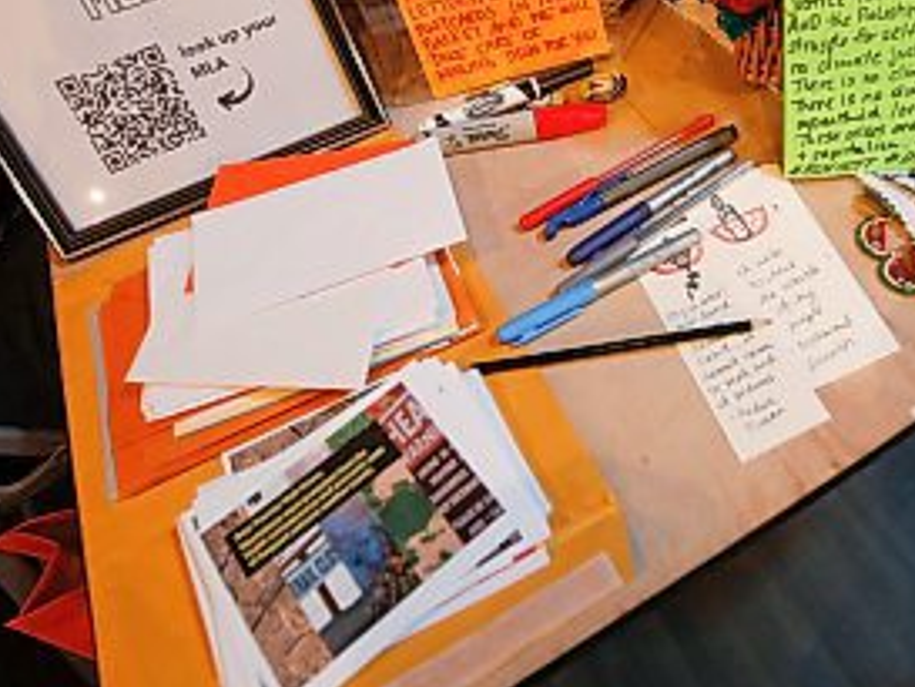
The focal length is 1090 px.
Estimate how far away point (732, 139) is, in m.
0.62
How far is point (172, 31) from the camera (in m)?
0.59
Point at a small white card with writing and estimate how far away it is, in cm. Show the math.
Location: (775, 293)
Endpoints: (742, 179), (792, 433)
Size in pixels = √((792 − 742)² + (433 − 179)²) = 259 px
Actual size ≈ 13.4 cm
Distance from the camera = focal length × actual size ÷ size in pixels = 1090 × 13.4 ÷ 259 = 56.4 cm
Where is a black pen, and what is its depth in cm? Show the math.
Location: (618, 346)
Endpoints: (470, 366), (752, 323)
Size in pixels = √((752 − 470)² + (366 − 323)²) = 285 px
Actual size ≈ 14.3 cm
Distance from the camera = focal length × actual size ÷ size in pixels = 1090 × 14.3 ÷ 285 = 54.7 cm
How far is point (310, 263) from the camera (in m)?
0.57
